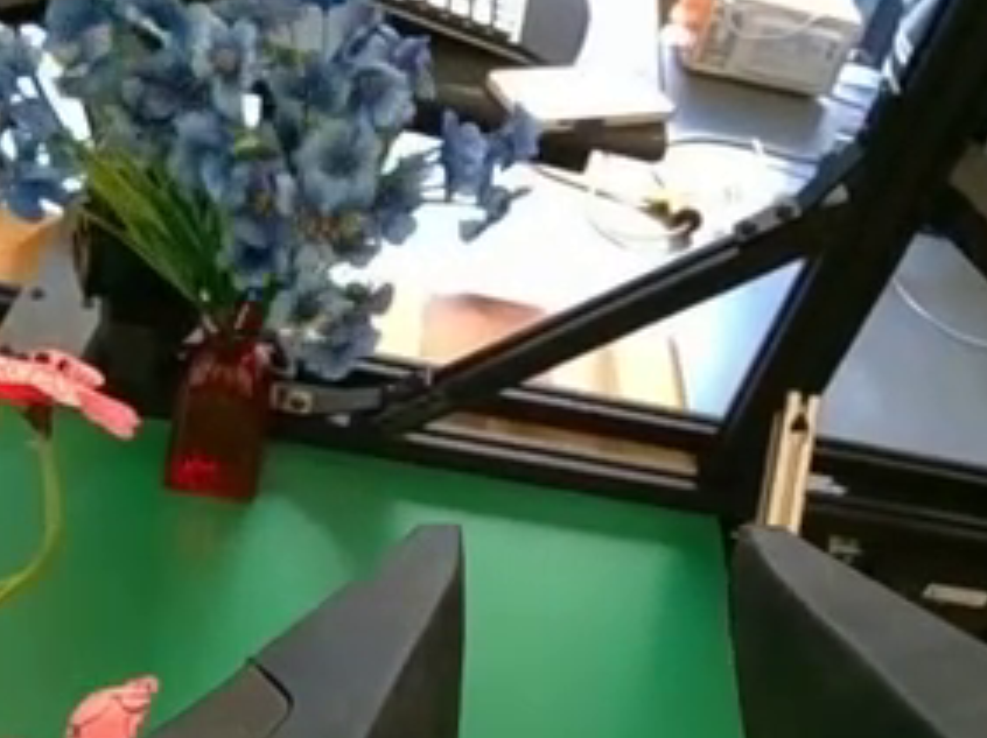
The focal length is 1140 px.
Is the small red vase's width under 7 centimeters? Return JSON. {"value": true}
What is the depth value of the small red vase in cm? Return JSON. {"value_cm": 61.5}
